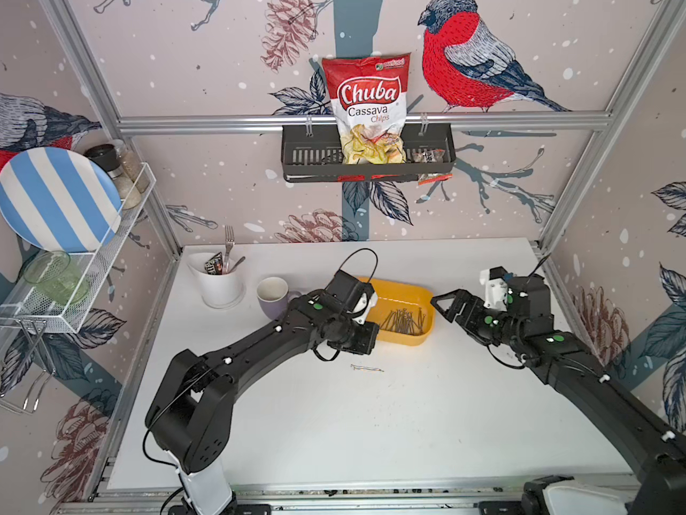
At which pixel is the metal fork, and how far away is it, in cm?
(228, 231), 107.3 cm
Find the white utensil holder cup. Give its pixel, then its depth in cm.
(218, 289), 101.9 cm
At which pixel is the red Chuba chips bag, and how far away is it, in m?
(373, 131), 0.869 m
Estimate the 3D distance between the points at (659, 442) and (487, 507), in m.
0.42
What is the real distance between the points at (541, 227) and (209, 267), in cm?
102.7
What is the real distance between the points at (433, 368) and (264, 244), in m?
0.66
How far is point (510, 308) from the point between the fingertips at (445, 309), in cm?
18.4
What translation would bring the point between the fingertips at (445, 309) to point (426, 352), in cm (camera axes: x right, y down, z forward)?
-0.5, 12.5, 16.3
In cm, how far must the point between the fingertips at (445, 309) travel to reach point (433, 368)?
20.8
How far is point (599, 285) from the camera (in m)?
1.04
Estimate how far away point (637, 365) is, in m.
0.91
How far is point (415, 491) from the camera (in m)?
0.81
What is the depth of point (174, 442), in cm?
47.2
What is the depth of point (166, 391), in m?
0.48
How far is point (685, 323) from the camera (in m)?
0.78
